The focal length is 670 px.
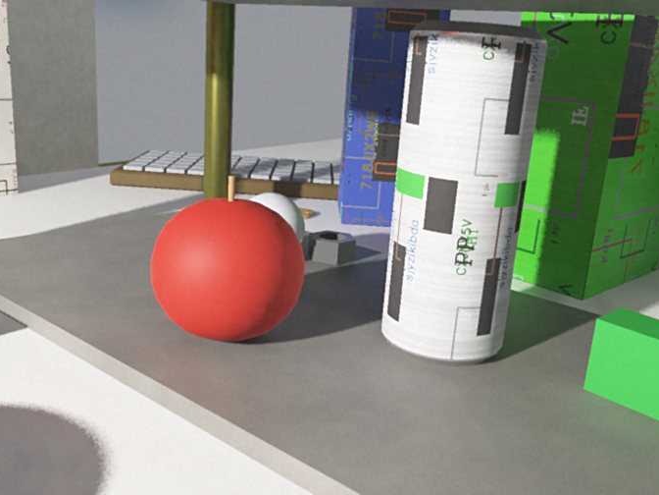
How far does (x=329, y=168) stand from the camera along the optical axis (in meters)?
0.680

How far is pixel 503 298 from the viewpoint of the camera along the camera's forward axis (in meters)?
0.270

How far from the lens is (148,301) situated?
0.321m

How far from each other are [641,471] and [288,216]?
22.5 centimetres

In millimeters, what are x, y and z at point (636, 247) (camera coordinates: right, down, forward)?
(199, 0, 425)

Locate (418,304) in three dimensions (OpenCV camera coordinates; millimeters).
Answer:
(36, 23, 267)

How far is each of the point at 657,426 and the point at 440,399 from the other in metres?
0.078

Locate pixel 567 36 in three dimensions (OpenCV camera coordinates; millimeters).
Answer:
(135, -119, 374)

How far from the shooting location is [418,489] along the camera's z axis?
0.633 ft

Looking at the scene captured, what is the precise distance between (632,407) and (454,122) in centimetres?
12.6

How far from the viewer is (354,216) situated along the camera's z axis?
0.527 metres

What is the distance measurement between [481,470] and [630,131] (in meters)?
0.252

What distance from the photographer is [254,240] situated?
0.846 feet

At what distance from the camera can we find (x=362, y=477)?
197mm

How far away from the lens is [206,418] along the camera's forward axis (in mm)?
230

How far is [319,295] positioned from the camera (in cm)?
34.4

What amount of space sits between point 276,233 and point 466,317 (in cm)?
8.2
